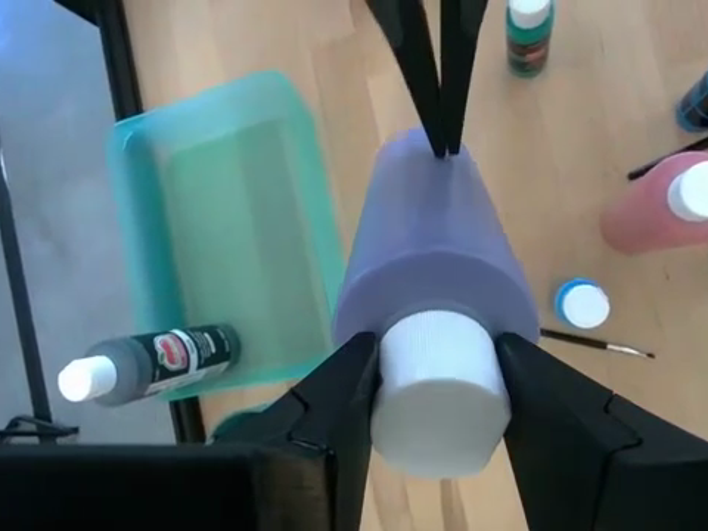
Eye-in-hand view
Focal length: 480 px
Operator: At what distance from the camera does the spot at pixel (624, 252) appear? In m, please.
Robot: It's 0.360 metres away.
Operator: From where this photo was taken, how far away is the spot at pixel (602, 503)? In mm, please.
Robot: Looks like 59 millimetres.
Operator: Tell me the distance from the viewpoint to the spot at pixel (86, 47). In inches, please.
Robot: 64.5 inches from the camera.
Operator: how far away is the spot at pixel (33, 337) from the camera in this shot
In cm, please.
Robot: Around 166.5 centimetres.
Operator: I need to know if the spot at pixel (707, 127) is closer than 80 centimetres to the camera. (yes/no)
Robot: yes
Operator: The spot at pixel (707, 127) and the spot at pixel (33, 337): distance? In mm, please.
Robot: About 1914 millimetres.
